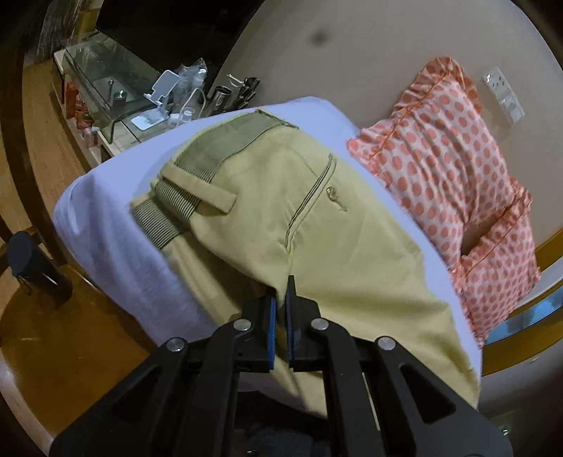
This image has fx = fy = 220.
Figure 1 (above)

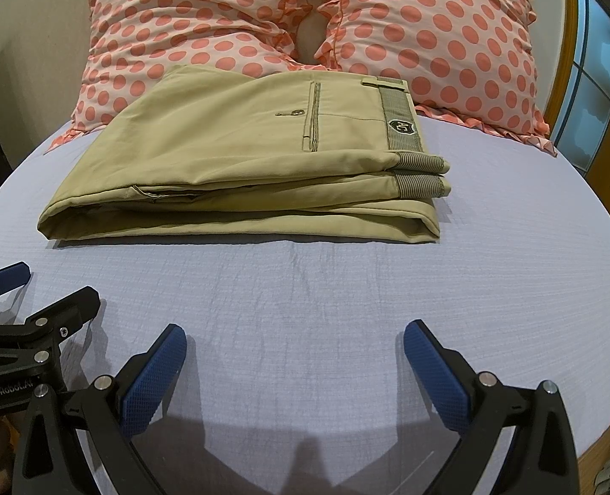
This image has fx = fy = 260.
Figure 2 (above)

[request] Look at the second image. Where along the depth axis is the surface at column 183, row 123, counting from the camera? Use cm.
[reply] about 20.3 cm
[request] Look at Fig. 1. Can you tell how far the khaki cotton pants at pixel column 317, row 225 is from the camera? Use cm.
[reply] about 16.1 cm
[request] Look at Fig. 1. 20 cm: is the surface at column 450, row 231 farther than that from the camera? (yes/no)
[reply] yes
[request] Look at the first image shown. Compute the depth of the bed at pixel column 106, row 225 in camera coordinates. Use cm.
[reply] about 12.3 cm
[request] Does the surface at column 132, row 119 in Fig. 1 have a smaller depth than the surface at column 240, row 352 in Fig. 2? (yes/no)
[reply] no
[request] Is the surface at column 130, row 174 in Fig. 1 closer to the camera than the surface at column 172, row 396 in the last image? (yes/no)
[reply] no
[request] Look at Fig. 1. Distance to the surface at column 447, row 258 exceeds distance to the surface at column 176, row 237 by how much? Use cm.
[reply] about 32.9 cm
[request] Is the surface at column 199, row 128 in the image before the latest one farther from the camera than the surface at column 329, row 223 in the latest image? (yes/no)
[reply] yes
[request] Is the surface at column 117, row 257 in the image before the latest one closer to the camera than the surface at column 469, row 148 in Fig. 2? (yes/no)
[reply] yes
